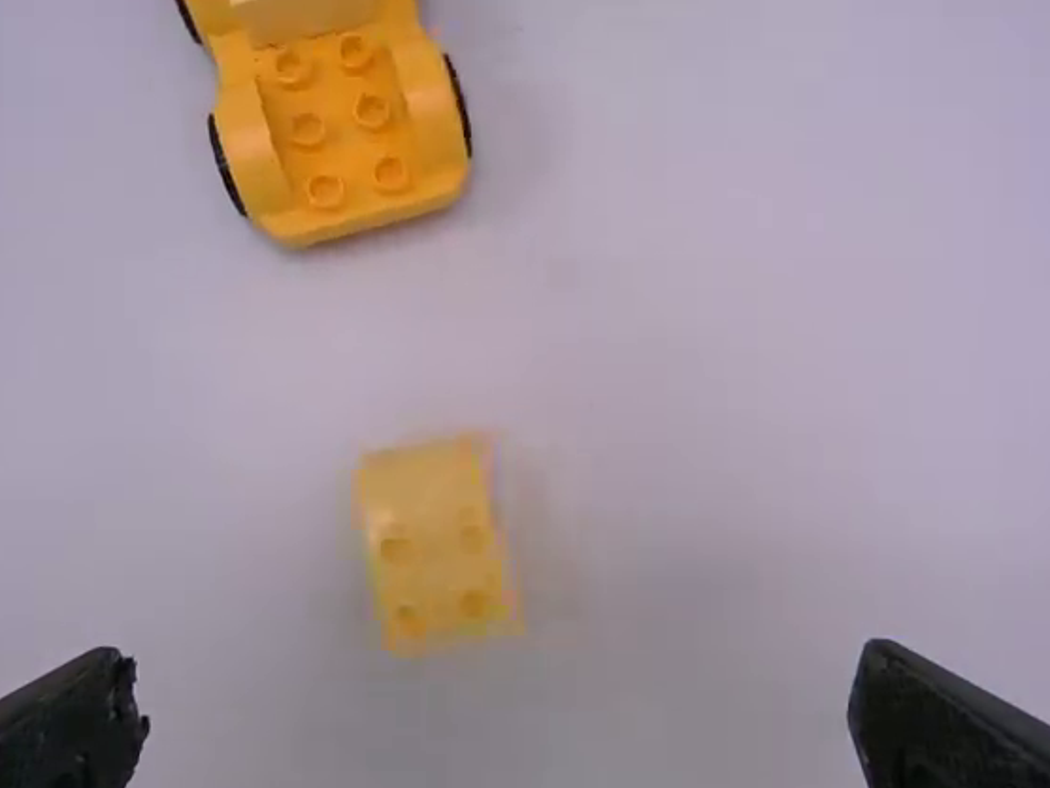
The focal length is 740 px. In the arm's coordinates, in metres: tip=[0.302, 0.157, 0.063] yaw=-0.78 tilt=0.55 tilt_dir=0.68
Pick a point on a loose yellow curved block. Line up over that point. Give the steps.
Loose yellow curved block: at (434, 543)
Going straight down, the gripper lands at: (473, 600)
Offset right in the image ≈ -0.008 m
Offset up in the image ≈ 0.013 m
Image right, in the arm's axes = (cos(yaw), sin(yaw)) = (cos(-0.78), sin(-0.78)) = (0.711, -0.703)
Image up, in the arm's axes = (-sin(yaw), cos(yaw)) = (0.703, 0.711)
Move = offset right × image right + offset up × image up = -0.008 × (0.711, -0.703) + 0.013 × (0.703, 0.711) = (0.003, 0.015) m
Target = tip + move = (0.302, 0.157) + (0.003, 0.015) = (0.305, 0.172) m
Distance to move = √(0.003² + 0.015²) = 0.015 m
Already lined up (within 0.02 m)? 0.015 < 0.02, so yes
